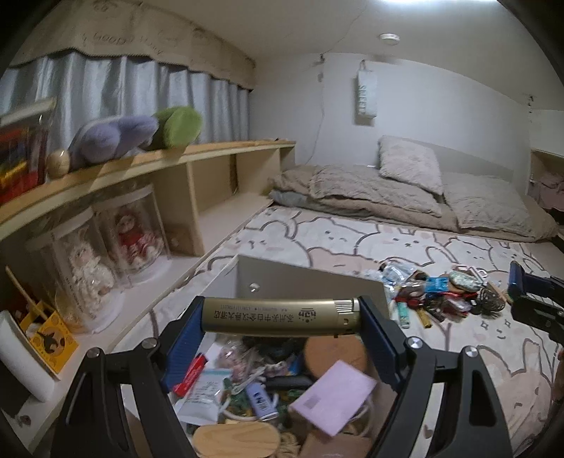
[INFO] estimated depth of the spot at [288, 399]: 22.2 centimetres
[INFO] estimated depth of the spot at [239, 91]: 109.9 centimetres
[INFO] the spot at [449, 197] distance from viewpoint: 89.8 centimetres
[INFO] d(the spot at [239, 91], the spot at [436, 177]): 125.7 centimetres
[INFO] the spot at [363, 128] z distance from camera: 113.6 centimetres
